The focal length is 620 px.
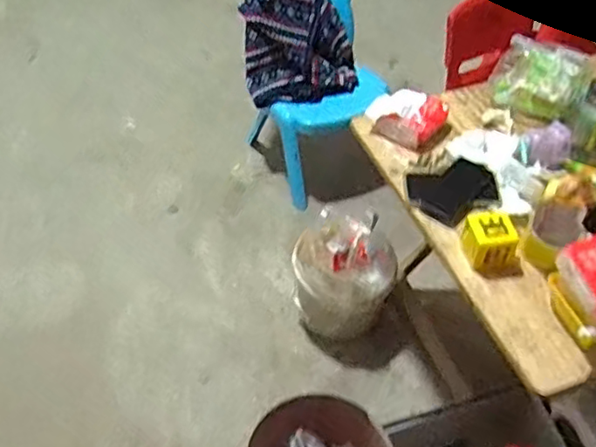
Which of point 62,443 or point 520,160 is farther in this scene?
point 62,443

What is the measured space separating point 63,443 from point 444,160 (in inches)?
41.05

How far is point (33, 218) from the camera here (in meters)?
1.853

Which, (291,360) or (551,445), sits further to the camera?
(291,360)

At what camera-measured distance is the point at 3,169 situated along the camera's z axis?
1.953 m

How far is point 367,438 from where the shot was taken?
46.89 inches

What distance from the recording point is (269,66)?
183.7 cm

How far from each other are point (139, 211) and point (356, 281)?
799mm

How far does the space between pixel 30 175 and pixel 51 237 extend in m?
0.279

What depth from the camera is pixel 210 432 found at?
1.419m

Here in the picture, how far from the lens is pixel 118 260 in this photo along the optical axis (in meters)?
1.755

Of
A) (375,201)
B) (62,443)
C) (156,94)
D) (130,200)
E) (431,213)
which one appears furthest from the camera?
(156,94)

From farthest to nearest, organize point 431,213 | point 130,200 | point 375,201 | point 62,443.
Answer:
point 130,200 → point 375,201 → point 62,443 → point 431,213

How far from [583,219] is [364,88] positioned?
101.1 centimetres

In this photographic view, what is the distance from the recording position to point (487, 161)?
48.25 inches

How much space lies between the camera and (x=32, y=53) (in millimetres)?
2433

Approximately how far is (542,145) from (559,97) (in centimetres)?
19.2

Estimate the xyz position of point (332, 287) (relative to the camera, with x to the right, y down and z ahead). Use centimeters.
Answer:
(8.1, 14.9, 144.8)

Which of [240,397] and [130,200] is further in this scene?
[130,200]

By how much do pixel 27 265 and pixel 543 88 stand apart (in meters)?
1.396

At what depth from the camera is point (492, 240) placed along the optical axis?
1013 mm

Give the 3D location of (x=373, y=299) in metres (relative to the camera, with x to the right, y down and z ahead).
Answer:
(0.176, 0.177, 1.445)

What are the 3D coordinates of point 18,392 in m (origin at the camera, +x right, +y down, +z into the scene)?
(-0.666, 0.403, 1.468)
